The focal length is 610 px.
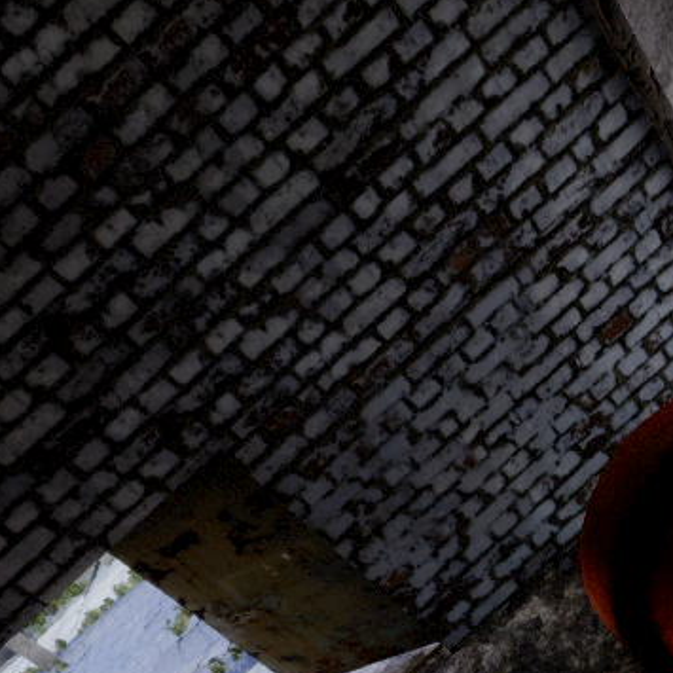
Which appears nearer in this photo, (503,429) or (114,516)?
(114,516)

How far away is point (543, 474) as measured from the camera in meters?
6.73

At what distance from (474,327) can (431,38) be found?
2686 millimetres

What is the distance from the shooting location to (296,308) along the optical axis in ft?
19.8

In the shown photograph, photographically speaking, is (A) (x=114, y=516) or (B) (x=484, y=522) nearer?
(A) (x=114, y=516)

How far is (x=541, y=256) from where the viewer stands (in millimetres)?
6298

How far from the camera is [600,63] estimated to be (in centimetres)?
606

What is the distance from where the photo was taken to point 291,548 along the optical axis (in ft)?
23.2

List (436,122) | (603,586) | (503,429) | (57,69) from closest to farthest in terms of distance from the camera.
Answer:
(603,586) → (57,69) → (436,122) → (503,429)

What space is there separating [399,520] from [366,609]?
1.61 m

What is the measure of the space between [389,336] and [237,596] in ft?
13.6

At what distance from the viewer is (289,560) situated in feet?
23.6

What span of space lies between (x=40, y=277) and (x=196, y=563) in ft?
12.9

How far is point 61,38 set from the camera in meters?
5.47

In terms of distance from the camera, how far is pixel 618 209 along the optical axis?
6.33 m

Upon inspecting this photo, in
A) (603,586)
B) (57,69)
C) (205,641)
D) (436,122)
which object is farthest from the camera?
(205,641)

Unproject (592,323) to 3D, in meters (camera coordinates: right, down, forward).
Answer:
(2.86, -0.14, 6.50)

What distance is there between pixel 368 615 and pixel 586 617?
2731 mm

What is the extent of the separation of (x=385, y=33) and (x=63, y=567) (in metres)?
5.88

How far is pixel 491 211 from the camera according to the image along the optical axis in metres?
6.15

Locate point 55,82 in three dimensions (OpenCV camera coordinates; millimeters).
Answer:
(-2185, -1974, 5508)

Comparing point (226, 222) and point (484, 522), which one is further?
point (484, 522)

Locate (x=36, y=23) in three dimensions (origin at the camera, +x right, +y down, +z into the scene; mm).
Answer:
(-2265, -2370, 5432)
